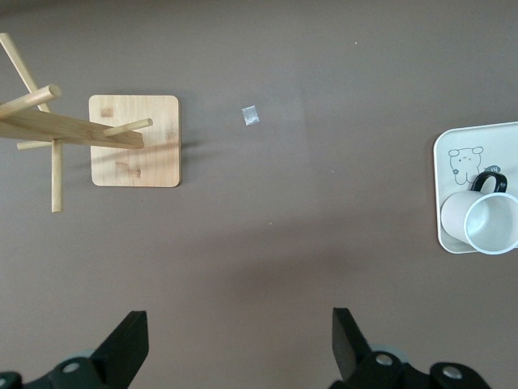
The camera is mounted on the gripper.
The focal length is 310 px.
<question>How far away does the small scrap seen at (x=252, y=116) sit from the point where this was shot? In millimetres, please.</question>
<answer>549</answer>
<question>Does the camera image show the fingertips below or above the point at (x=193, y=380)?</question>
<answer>above</answer>
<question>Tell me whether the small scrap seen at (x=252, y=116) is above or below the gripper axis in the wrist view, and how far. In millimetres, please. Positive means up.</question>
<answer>+171</answer>
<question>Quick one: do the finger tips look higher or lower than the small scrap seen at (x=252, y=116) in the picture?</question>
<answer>lower</answer>
